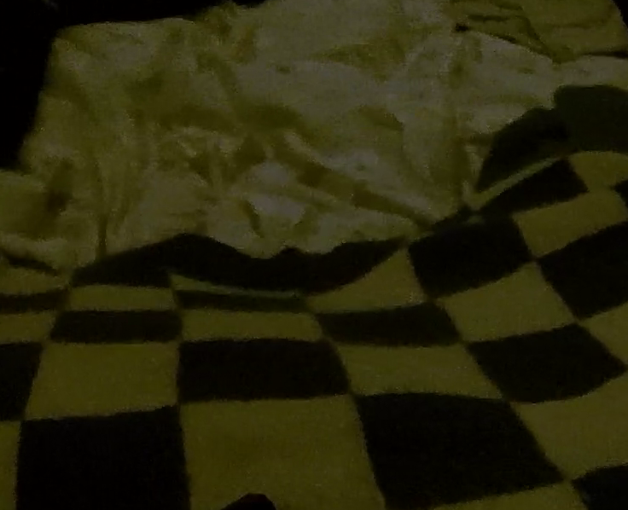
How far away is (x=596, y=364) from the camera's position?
20.2 cm

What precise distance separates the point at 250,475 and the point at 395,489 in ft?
0.13

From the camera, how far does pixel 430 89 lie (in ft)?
2.03

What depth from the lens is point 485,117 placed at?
22.78 inches

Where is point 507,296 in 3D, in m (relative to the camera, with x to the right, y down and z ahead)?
(0.079, 0.017, 0.254)

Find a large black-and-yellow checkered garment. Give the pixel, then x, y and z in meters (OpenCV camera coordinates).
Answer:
(422, 414), at (0.032, 0.047, 0.182)

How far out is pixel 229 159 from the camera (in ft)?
1.69

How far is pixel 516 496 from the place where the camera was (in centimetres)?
15.1

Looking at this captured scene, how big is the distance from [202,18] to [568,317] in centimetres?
65.8

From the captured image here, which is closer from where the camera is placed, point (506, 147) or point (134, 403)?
point (134, 403)

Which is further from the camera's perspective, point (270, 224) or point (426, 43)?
point (426, 43)

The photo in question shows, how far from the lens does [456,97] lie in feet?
2.03

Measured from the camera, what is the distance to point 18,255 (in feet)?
1.19

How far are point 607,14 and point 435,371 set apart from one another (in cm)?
86.7

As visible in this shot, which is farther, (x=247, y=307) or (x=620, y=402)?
(x=247, y=307)

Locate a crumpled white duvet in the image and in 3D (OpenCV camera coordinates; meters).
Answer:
[320, 124], at (0.002, -0.110, 0.536)

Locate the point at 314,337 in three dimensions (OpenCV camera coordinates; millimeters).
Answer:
(0, 30, 232)

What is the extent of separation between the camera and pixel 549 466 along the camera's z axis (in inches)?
6.32

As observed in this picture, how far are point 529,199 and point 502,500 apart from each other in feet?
0.69
